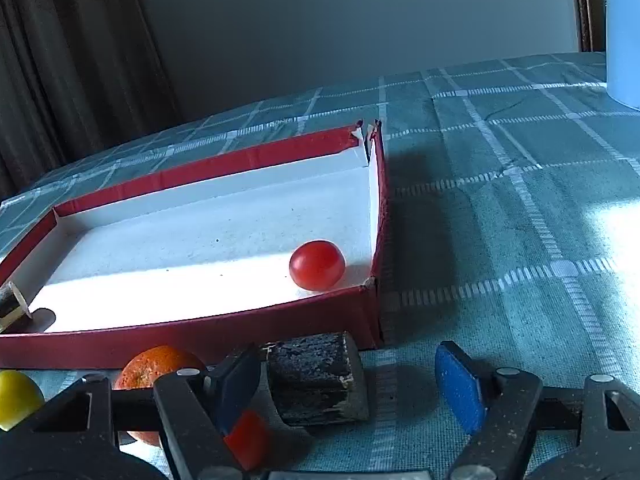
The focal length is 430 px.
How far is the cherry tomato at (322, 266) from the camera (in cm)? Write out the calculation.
Physical size ≈ 2.9 cm
Endpoints: (288, 266), (346, 266)
Apparent size = 346 − 288 = 58 px
Depth = focal length × physical size / apparent size = 430 × 2.9 / 58 = 21.5 cm
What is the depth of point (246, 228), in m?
0.298
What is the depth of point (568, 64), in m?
0.508
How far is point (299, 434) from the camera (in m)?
0.154
